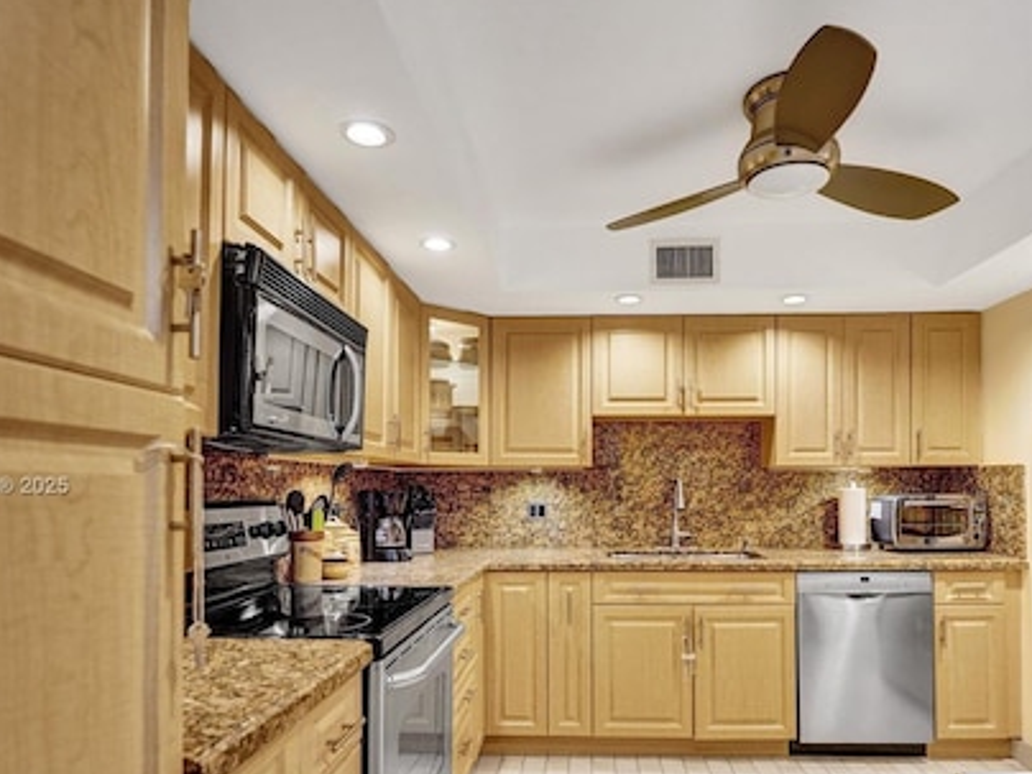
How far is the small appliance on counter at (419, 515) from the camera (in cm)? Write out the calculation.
Edges: (421, 484), (420, 555)
True size ~ 36.6 cm
Size in pixels = sqrt((421 - 420)**2 + (555 - 484)**2) = 71 px
Focal length ~ 710 px
Distance from the camera = focal length * true size / size in pixels = 710 * 36.6 / 71 = 366.0 cm
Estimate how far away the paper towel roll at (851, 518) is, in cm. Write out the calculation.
Edges: (853, 486), (853, 550)
True size ~ 34.5 cm
Size in pixels = 550 - 486 = 64 px
Distance from the camera = focal length * true size / size in pixels = 710 * 34.5 / 64 = 382.7 cm
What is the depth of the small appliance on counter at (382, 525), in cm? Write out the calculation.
Edges: (382, 489), (382, 562)
True size ~ 35.7 cm
Size in pixels = 562 - 489 = 73 px
Distance from the camera = focal length * true size / size in pixels = 710 * 35.7 / 73 = 347.2 cm
